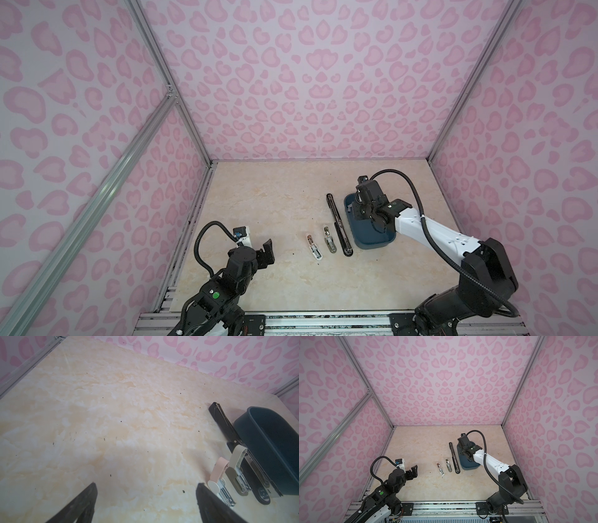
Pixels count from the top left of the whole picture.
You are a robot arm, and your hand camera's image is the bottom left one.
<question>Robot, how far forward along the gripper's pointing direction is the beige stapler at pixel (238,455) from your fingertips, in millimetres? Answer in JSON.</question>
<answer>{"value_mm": 127}</answer>
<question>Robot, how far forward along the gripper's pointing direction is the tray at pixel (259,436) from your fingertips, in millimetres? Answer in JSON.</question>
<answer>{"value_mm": 185}</answer>
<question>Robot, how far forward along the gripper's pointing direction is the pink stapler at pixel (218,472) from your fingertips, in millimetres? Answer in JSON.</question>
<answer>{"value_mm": 92}</answer>
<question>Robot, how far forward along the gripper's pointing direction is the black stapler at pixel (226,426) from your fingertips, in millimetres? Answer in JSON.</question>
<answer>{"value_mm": 232}</answer>
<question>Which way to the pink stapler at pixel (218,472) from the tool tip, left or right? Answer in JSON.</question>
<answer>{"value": "right"}</answer>
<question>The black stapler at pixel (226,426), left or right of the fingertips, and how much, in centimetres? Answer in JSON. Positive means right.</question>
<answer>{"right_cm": 26}</answer>
